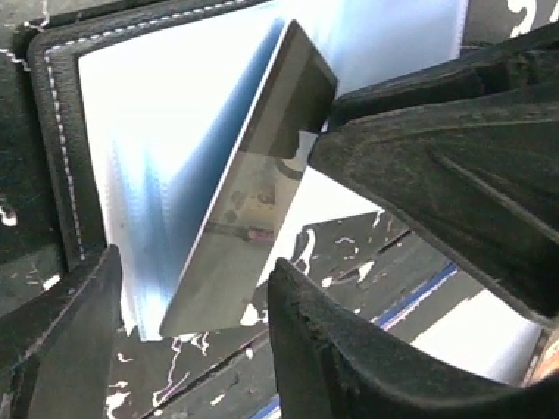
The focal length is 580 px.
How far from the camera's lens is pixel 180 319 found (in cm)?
19.3

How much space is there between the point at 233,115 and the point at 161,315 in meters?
0.071

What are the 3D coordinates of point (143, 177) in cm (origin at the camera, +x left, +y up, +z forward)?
(3.7, 0.9, 15.4)

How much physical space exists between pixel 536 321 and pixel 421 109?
6.5cm

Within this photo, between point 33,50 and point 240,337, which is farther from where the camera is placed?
point 240,337

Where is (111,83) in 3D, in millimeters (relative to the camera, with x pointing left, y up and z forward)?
(40, 30, 131)

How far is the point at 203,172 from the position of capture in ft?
0.548

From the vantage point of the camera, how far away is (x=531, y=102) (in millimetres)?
141

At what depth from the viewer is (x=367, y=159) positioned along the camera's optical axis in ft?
0.556

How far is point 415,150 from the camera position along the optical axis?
6.41 inches

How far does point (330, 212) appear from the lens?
0.768 feet

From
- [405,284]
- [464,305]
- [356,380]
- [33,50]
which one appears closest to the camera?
[356,380]

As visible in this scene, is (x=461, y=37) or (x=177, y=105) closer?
(x=177, y=105)

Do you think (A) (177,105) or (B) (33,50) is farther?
(A) (177,105)

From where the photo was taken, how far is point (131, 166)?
0.490ft

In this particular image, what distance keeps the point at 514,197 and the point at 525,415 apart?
0.128 metres

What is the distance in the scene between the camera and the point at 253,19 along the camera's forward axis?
0.151 meters

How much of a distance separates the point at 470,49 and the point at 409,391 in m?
0.204

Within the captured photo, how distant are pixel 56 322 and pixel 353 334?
0.047 m

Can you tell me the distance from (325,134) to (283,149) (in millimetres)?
15

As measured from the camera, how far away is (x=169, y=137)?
15.3 centimetres

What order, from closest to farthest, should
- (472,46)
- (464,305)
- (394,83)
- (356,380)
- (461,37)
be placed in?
(356,380)
(394,83)
(461,37)
(472,46)
(464,305)

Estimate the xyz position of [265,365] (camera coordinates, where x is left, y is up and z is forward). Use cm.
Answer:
(0.7, -7.6, 28.7)
